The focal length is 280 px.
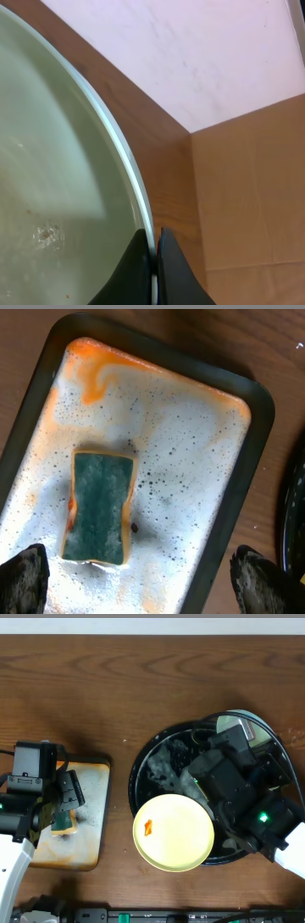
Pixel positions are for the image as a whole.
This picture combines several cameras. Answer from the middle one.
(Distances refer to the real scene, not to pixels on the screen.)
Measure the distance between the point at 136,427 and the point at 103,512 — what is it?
7.9 cm

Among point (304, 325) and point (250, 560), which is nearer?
point (250, 560)

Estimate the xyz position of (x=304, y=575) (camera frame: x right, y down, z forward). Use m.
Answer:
(0.137, 0.103, 0.252)

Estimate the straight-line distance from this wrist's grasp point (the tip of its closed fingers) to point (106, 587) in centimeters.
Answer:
16.9

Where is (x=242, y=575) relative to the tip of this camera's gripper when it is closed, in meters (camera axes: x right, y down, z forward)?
(0.035, 0.003, -0.005)

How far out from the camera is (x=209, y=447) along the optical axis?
0.829ft

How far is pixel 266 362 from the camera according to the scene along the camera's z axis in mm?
264

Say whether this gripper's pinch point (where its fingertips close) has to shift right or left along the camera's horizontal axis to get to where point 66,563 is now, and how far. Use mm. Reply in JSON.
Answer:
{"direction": "left", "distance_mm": 70}

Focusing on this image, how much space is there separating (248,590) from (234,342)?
0.776ft

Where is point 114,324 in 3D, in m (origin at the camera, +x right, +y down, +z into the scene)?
(-0.035, -0.123, 0.246)

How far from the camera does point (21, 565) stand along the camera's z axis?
0.077 metres

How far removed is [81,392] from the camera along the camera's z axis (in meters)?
0.239

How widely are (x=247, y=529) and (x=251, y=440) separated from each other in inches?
3.29

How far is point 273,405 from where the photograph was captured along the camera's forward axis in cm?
26.2

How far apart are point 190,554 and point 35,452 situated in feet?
0.543

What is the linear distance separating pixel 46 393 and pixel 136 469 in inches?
4.05

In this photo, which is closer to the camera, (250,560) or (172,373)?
(250,560)

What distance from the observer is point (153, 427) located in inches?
9.76

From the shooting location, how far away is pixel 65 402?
0.237m

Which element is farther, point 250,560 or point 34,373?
point 34,373

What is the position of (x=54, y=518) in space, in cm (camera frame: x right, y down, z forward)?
(-8.6, 5.0, 23.7)

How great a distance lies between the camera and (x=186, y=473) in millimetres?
250

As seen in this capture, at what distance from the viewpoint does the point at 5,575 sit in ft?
0.227

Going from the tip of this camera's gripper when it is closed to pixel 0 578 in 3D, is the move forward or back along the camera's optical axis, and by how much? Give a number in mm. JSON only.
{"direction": "back", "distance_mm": 27}

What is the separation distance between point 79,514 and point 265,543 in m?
0.175
